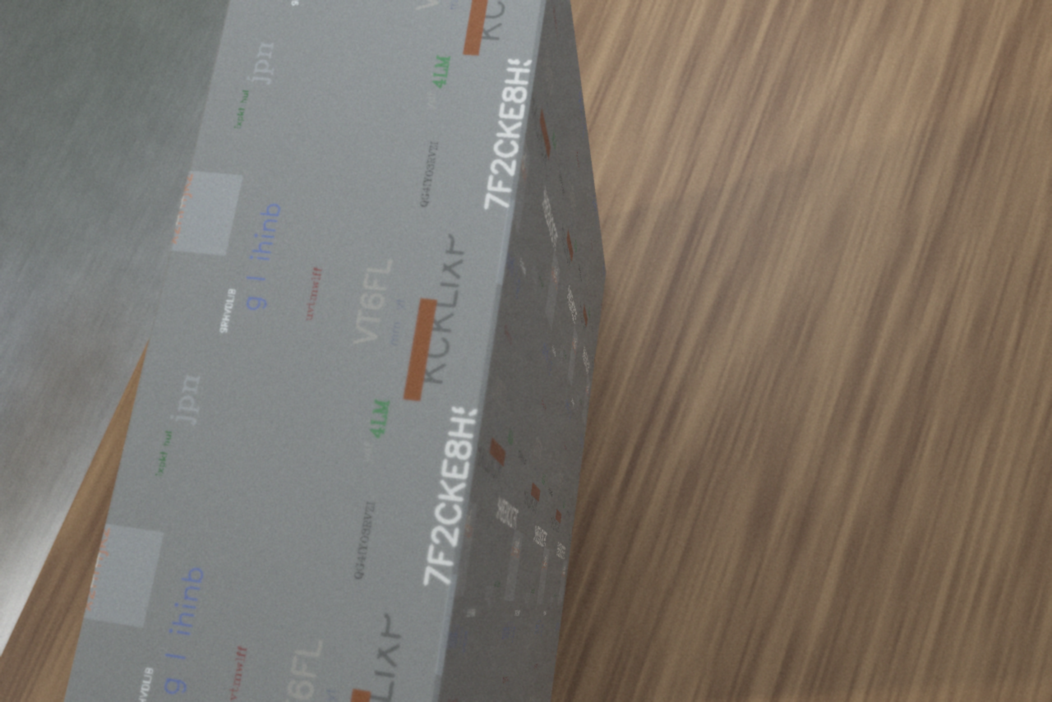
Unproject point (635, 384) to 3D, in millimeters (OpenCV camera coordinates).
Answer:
(41, 13, 384)

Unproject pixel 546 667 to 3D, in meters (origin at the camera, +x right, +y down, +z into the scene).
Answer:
(0.007, 0.102, 0.329)

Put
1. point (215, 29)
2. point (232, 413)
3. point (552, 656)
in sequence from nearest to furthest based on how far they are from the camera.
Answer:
point (232, 413)
point (552, 656)
point (215, 29)

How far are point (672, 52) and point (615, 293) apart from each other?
106 mm

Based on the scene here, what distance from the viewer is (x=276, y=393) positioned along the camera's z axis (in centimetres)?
17.6

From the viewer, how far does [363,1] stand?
0.633ft

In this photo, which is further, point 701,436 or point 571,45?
point 701,436

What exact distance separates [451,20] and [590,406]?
215 millimetres

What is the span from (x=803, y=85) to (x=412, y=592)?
1.016ft

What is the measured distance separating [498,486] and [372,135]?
0.07m

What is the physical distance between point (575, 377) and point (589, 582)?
0.290ft

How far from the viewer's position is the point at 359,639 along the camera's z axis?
0.16 metres

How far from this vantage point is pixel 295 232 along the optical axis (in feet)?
0.60

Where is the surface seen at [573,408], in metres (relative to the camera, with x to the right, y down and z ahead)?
(0.015, 0.018, 0.325)

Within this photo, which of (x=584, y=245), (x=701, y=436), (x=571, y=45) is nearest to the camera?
(x=571, y=45)

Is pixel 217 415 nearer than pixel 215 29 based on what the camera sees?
Yes

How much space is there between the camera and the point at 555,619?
34.5 centimetres

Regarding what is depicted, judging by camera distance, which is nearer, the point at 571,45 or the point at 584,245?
the point at 571,45

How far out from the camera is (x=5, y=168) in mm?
1143

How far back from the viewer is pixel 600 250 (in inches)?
14.16

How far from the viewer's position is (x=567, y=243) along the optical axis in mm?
263

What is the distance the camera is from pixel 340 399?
17.4cm

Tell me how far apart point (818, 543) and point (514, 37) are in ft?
0.79
